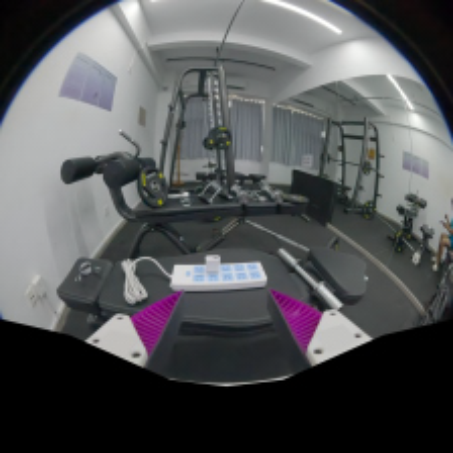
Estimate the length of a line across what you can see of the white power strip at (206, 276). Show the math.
Real size ≈ 29.1 cm
Endpoints: (172, 278), (265, 275)
Size in pixels = sqrt((265 - 172)^2 + (278 - 275)^2) = 93 px
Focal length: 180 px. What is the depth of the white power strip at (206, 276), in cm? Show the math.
Depth = focal length * real size / size in pixels = 180 * 29.1 / 93 = 56.3 cm
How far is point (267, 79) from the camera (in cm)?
330.3
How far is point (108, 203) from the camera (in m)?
1.641
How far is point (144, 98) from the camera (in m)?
2.226
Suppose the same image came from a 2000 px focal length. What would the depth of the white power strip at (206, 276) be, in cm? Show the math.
Depth = focal length * real size / size in pixels = 2000 * 29.1 / 93 = 625.8 cm
